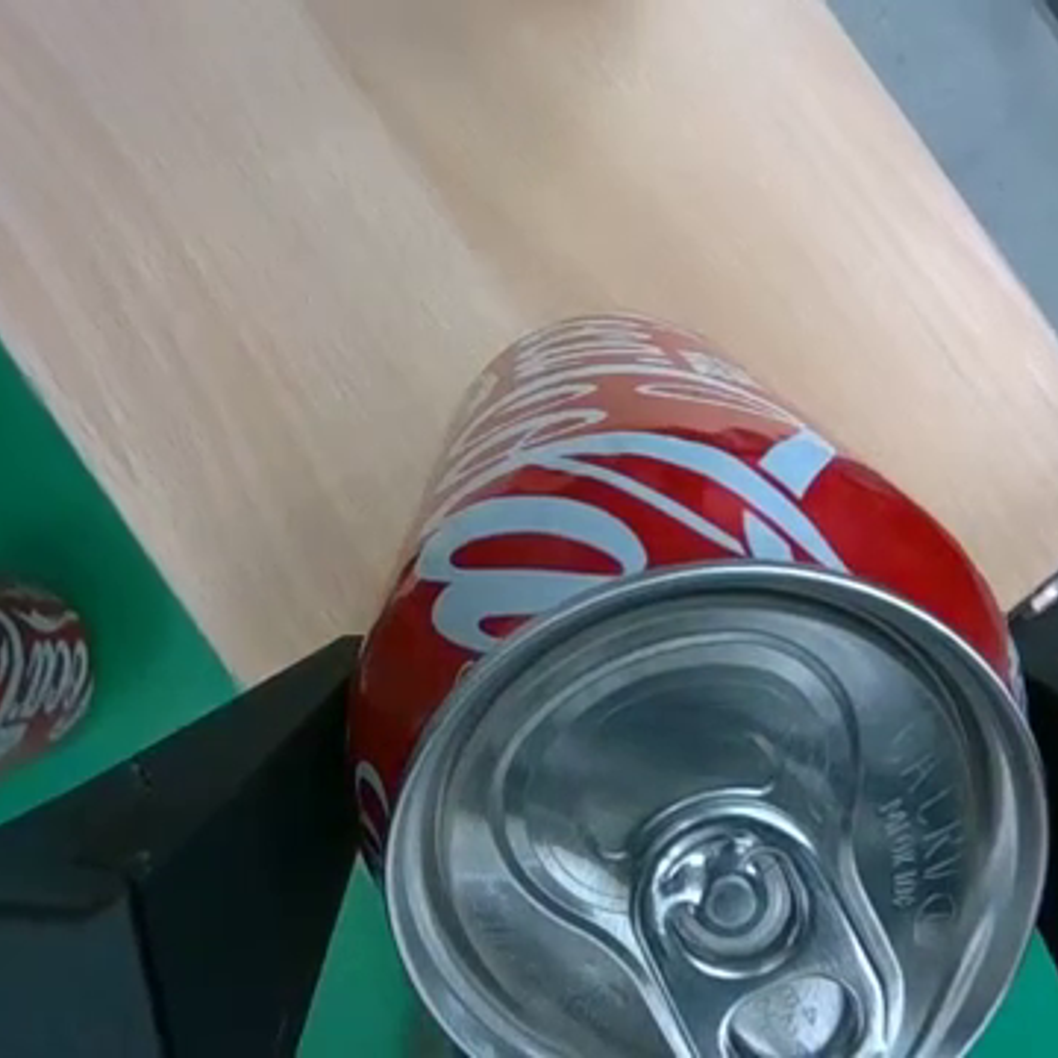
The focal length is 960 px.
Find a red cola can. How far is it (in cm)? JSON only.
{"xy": [703, 789], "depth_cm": 7.1}
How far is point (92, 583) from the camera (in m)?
0.322
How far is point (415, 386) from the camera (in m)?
0.201
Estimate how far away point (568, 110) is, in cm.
21.4
